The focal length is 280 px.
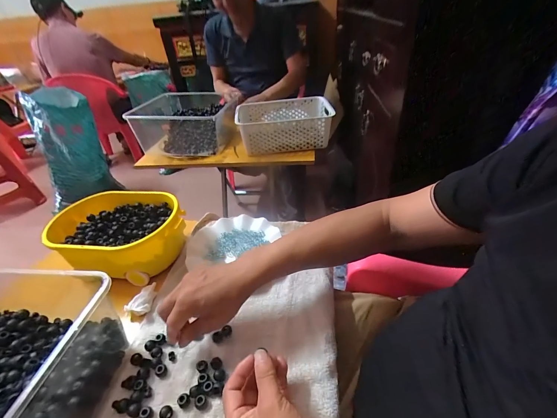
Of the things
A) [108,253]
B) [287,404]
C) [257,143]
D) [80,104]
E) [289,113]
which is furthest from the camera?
[80,104]

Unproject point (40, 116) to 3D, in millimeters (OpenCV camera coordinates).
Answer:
(-1082, -418, 1260)

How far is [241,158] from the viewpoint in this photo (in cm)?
90.9

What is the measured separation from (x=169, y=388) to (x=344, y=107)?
1361 millimetres

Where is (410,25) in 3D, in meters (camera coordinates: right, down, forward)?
(0.300, -0.418, 0.633)

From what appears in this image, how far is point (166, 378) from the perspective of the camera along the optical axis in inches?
14.89

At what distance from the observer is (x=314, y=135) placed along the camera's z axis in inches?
34.92

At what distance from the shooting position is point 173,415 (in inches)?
13.45

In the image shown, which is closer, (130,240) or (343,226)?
(343,226)

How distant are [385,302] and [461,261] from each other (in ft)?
0.526

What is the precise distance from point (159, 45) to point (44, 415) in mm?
2437

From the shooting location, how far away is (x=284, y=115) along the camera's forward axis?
1.043 meters

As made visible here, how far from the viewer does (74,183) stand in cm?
147.7

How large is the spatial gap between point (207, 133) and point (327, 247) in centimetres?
77.2

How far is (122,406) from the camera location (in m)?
0.346

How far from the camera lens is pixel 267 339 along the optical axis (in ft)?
1.418

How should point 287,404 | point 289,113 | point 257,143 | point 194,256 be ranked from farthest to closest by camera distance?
1. point 289,113
2. point 257,143
3. point 194,256
4. point 287,404

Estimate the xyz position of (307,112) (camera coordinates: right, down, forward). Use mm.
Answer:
(109, -358, 1035)

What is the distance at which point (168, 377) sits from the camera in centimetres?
37.9

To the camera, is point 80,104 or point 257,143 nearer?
point 257,143

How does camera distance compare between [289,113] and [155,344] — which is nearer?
[155,344]

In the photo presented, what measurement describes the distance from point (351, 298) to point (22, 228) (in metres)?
2.095

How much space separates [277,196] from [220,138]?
1.164 ft
